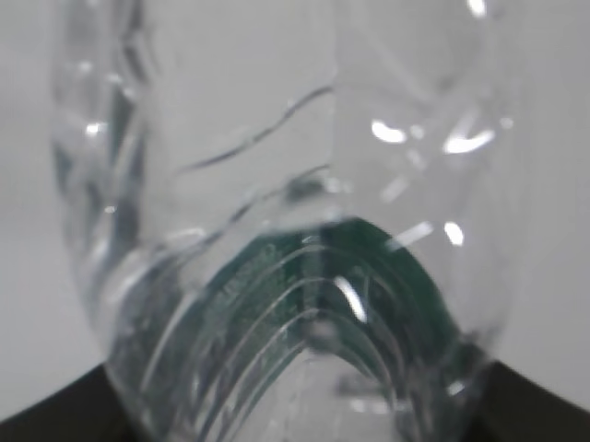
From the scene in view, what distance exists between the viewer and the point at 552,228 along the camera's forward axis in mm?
291

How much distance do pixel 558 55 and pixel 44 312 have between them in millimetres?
437

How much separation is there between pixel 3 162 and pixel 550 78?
0.370 meters

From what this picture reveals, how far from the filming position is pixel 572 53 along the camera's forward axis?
292mm

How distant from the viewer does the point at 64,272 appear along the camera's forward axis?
0.391 meters

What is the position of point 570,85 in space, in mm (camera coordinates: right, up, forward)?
(175, 76, 292)

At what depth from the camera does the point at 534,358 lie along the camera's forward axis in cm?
29.0

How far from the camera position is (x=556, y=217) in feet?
0.953

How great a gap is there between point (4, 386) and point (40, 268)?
0.103 m

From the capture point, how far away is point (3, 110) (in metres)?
0.300

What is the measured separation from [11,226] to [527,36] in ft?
1.264

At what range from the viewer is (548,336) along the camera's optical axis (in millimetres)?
287

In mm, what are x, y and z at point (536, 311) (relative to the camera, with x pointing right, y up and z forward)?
(153, -68, 291)

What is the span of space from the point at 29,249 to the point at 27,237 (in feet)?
0.037

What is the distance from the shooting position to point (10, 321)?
359 millimetres

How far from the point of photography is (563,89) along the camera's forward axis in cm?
29.4

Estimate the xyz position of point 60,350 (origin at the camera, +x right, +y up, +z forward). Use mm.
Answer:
(-217, -134, 419)

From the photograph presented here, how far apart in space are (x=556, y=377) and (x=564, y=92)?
18.0 centimetres
